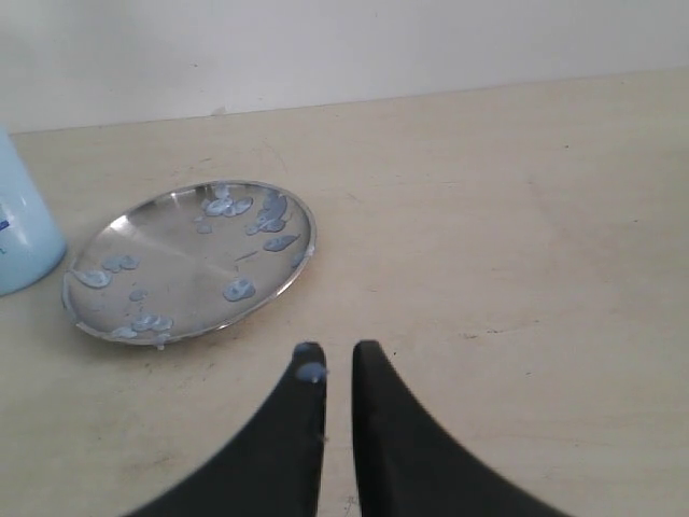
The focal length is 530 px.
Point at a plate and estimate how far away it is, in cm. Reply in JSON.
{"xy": [190, 261], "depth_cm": 41.9}
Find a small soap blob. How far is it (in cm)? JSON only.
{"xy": [240, 290], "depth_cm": 38.0}
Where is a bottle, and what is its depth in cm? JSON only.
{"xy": [32, 241], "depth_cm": 43.2}
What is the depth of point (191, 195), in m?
0.49
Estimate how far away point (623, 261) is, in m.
0.36
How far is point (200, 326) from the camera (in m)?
0.35
